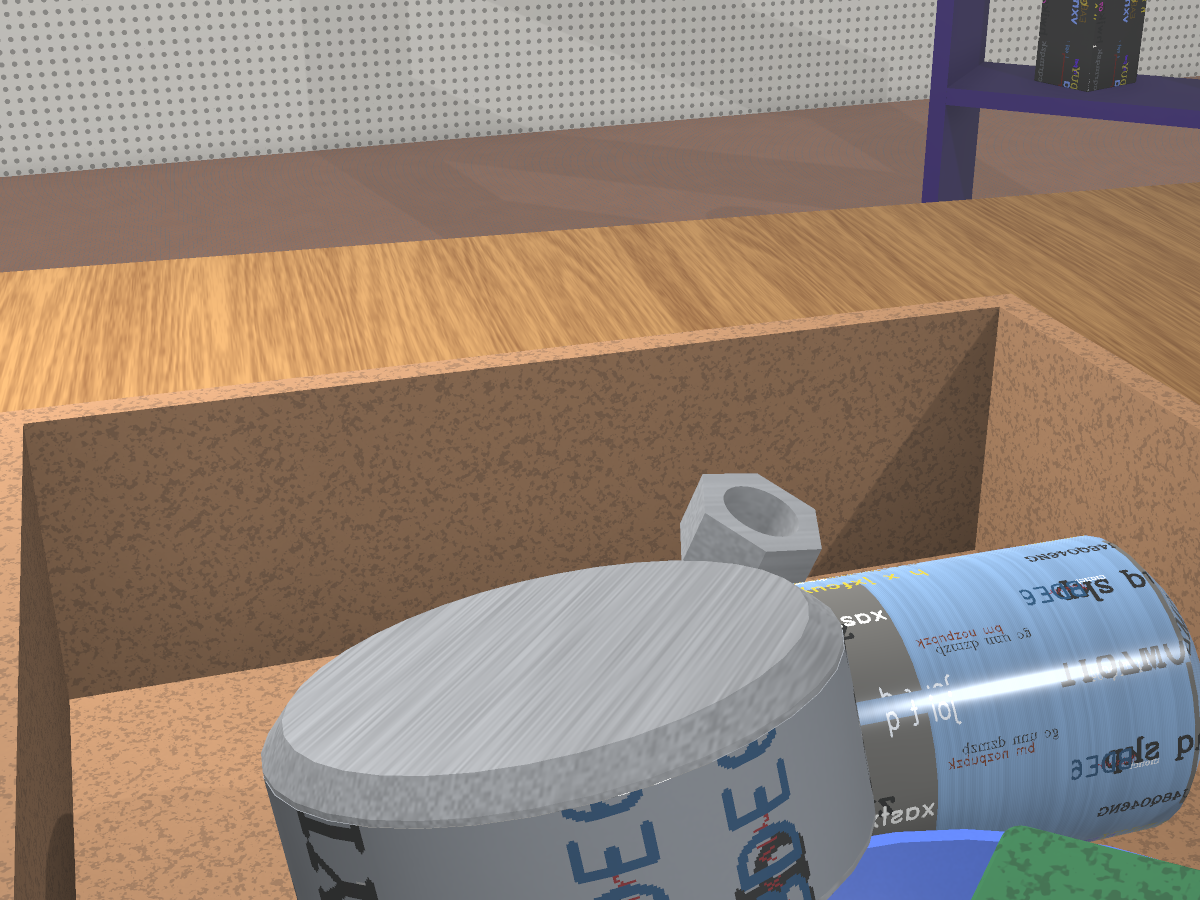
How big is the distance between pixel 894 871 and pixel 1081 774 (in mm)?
43

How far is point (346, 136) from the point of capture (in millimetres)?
3582

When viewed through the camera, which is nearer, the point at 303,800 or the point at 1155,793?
the point at 303,800

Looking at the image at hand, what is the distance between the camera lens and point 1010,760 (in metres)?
0.296

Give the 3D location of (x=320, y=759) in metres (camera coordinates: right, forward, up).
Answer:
(-0.037, 0.212, -0.041)

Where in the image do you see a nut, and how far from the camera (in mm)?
(760, 513), 346 mm

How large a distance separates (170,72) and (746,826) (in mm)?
3443

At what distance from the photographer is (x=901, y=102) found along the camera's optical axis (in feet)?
13.044

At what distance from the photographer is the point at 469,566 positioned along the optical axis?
1.332 ft

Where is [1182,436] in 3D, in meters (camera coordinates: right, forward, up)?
(0.128, 0.357, 0.003)

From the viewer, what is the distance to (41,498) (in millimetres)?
365

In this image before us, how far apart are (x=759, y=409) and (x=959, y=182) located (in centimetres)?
144.4

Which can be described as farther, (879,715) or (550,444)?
(550,444)

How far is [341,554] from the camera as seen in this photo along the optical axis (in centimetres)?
39.4

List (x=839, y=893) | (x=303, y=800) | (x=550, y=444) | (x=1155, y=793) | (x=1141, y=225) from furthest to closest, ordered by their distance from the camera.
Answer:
(x=1141, y=225)
(x=550, y=444)
(x=1155, y=793)
(x=839, y=893)
(x=303, y=800)

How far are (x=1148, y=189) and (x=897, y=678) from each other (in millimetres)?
588

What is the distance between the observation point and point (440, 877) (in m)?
0.198

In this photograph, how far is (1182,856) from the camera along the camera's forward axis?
0.332m
